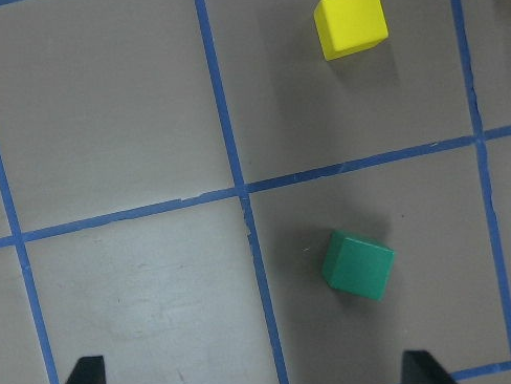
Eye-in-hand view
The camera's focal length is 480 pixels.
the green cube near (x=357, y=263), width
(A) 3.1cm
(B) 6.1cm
B
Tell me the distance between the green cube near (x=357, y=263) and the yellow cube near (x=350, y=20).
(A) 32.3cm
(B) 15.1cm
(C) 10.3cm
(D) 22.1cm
D
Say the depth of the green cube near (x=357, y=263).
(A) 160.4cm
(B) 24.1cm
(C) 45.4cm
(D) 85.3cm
C
